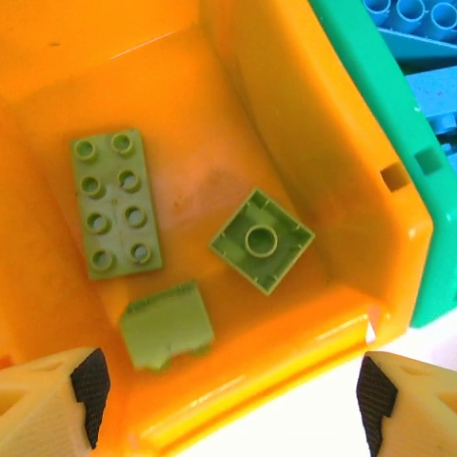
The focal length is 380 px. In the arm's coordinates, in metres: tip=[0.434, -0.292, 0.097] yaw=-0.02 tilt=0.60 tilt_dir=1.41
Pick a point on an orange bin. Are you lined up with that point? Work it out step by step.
Orange bin: pixel (330, 171)
Spot straight below the gripper: (217, 335)
Gap right in the picture: about 0.034 m
Gap up in the picture: about 0.057 m
Picture right, in the arm's axes = (cos(yaw), sin(yaw)) = (cos(-0.02), sin(-0.02)) = (1.000, -0.020)
Picture up, in the arm's axes = (-sin(yaw), cos(yaw)) = (0.020, 1.000)
Move = gap right * picture right + gap up * picture up = 0.034 * (1.000, -0.020) + 0.057 * (0.020, 1.000) = (0.035, 0.056) m
Target = tip + move = (0.434, -0.292) + (0.035, 0.056) = (0.469, -0.236) m
Length of the move = sqrt(0.035^2 + 0.056^2) = 0.066 m
Lined up (within 0.02 m)? 0.066 >= 0.02, so no
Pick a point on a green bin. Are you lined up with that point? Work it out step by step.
Green bin: pixel (378, 105)
Spot straight below the gripper: (217, 335)
Gap right in the picture: about 0.040 m
Gap up in the picture: about 0.070 m
Picture right, in the arm's axes = (cos(yaw), sin(yaw)) = (cos(-0.02), sin(-0.02)) = (1.000, -0.020)
Picture up, in the arm's axes = (-sin(yaw), cos(yaw)) = (0.020, 1.000)
Move = gap right * picture right + gap up * picture up = 0.040 * (1.000, -0.020) + 0.070 * (0.020, 1.000) = (0.041, 0.069) m
Target = tip + move = (0.434, -0.292) + (0.041, 0.069) = (0.475, -0.223) m
Length of the move = sqrt(0.041^2 + 0.069^2) = 0.080 m
Lined up (within 0.02 m)? 0.080 >= 0.02, so no
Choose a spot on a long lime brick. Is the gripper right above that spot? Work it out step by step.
Long lime brick: pixel (114, 203)
Spot straight below the gripper: (217, 335)
Gap right in the picture: about -0.045 m
Gap up in the picture: about 0.055 m
Picture right, in the arm's axes = (cos(yaw), sin(yaw)) = (cos(-0.02), sin(-0.02)) = (1.000, -0.020)
Picture up, in the arm's axes = (-sin(yaw), cos(yaw)) = (0.020, 1.000)
Move = gap right * picture right + gap up * picture up = -0.045 * (1.000, -0.020) + 0.055 * (0.020, 1.000) = (-0.044, 0.056) m
Target = tip + move = (0.434, -0.292) + (-0.044, 0.056) = (0.390, -0.236) m
Length of the move = sqrt((-0.044)^2 + 0.056^2) = 0.071 m
Lined up (within 0.02 m)? 0.071 >= 0.02, so no
